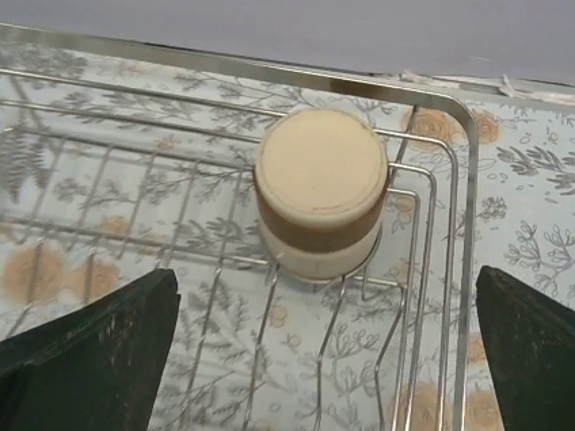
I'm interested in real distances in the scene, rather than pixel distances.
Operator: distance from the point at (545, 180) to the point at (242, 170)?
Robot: Close to 221mm.
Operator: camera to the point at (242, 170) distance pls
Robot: I'd estimate 381mm.
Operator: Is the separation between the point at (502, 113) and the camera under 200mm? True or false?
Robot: False
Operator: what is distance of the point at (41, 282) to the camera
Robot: I'd say 355mm.
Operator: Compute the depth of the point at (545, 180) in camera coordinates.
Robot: It's roughly 375mm from the lens.
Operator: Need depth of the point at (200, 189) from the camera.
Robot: Approximately 377mm.
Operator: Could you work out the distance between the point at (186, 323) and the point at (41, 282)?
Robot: 98mm or so.
